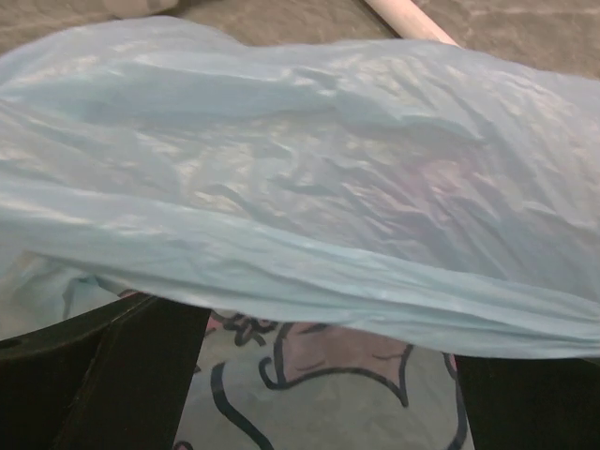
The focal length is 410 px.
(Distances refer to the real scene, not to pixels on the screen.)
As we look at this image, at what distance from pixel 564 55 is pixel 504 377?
0.384 metres

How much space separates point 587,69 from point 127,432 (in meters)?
0.439

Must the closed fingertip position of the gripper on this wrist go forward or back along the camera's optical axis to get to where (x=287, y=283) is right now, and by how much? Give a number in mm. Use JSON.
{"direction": "back", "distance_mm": 79}

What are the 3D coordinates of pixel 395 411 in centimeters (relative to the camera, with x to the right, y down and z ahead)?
(5.1, 10.0, 21.3)

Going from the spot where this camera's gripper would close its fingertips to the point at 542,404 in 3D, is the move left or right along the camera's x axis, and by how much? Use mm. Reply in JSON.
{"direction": "right", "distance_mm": 35}

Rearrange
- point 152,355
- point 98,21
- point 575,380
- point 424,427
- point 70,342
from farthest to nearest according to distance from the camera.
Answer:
point 98,21
point 424,427
point 152,355
point 70,342
point 575,380

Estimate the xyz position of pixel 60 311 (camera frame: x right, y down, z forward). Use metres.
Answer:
(-0.122, 0.044, 0.220)

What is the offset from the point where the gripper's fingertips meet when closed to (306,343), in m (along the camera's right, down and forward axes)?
(-0.006, 0.048, 0.078)

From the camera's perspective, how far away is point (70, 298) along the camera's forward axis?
0.228 metres

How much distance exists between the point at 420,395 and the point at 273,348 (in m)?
0.085

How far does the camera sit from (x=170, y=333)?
0.118m

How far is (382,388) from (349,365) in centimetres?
2.2

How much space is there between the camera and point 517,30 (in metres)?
0.364

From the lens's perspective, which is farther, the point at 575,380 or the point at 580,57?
the point at 580,57

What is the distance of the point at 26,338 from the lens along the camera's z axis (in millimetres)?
87

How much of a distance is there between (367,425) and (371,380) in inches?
0.89

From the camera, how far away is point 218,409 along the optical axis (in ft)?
0.690

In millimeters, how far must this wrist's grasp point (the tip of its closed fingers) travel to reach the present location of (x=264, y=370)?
97

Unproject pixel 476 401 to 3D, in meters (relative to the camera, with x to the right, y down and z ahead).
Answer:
(0.049, 0.049, 0.109)

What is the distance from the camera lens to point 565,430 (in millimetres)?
64

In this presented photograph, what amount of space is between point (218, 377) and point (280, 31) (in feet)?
0.883

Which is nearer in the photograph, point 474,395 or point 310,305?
point 310,305

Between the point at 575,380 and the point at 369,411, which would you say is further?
the point at 369,411

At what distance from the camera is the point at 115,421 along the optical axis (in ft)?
0.302

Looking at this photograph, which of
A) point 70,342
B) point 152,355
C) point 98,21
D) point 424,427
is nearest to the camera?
point 70,342

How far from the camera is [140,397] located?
0.334 feet

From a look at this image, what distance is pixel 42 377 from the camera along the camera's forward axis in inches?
2.79
